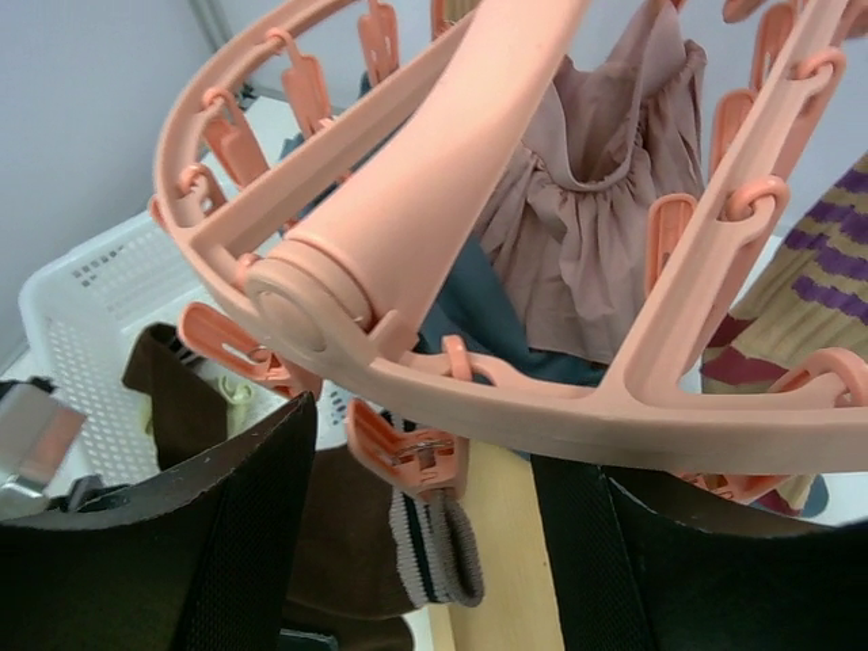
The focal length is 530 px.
Q: If the photo were mistakenly rotated 180 degrees and then flipped top-to-bottom, which side of centre would the dark brown sock seen at <187, 412> be on, left or right?
A: Right.
Q: If the dark brown sock seen at <187, 412> were knocked straight sideways toward the closer of the photo's left and right edges, which edge would it head for, left or right?
A: Left.
